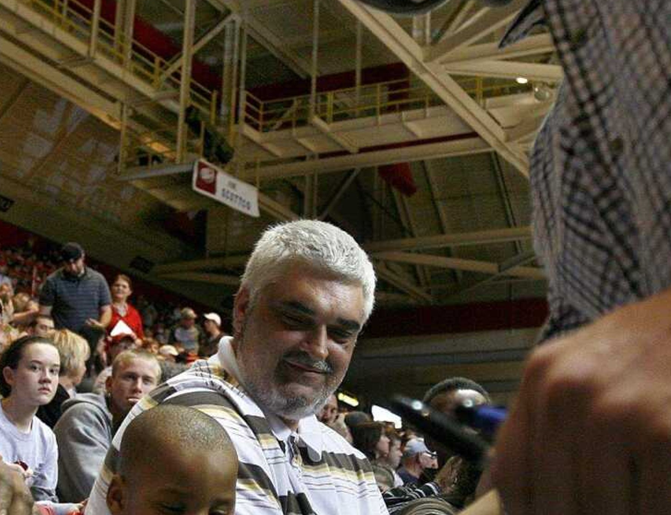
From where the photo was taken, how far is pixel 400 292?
22.1m

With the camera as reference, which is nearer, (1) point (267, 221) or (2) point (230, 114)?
(2) point (230, 114)

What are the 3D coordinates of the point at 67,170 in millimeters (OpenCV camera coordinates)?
(-3894, -1264, 16612)

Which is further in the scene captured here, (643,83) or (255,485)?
(255,485)

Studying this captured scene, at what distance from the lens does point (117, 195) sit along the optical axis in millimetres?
17780

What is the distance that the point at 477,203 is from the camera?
18.6 meters

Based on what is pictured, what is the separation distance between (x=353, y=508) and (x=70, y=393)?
4.79 m

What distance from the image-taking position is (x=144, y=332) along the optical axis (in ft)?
48.9

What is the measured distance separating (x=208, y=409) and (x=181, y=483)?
0.27m

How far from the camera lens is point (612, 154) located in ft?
2.76

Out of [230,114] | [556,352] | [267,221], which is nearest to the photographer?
[556,352]

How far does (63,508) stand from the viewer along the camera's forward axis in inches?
133

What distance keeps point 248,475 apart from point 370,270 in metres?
0.78

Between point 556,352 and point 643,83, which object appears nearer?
point 556,352

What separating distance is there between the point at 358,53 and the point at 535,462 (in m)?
13.6

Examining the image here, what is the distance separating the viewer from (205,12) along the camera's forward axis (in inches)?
630

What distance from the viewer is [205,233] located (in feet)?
64.5

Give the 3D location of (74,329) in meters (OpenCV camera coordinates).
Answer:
(-2.09, 0.59, 9.10)

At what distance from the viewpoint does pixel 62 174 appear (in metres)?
16.6

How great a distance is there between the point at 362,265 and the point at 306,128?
12411 mm

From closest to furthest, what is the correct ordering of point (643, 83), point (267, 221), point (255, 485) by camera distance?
point (643, 83) → point (255, 485) → point (267, 221)

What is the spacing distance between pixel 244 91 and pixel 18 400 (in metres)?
11.0

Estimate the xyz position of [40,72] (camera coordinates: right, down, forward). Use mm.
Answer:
(-3347, -2108, 13031)
